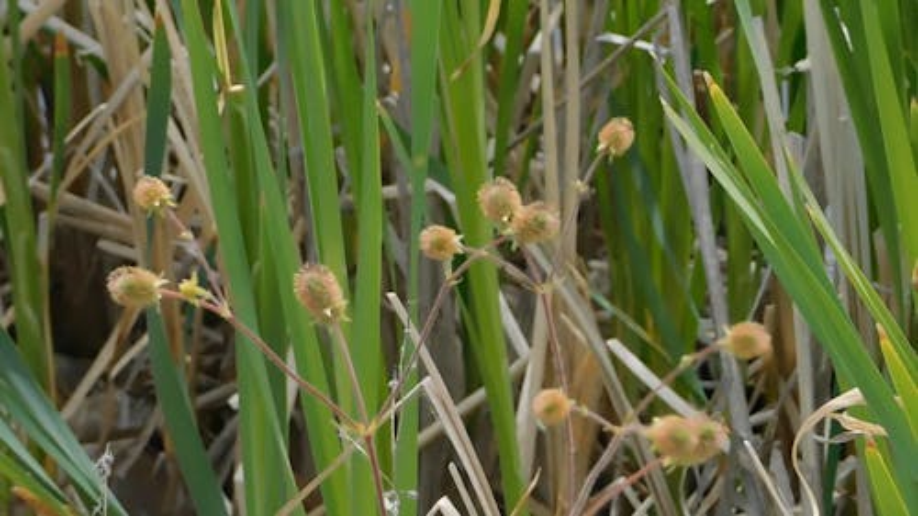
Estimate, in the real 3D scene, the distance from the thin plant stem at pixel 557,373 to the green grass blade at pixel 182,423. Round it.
8 inches
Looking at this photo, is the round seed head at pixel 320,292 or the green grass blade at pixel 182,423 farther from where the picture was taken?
the green grass blade
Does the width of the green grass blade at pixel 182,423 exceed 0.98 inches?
no
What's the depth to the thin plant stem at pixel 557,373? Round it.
36 inches
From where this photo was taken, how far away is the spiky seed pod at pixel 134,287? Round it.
32 inches
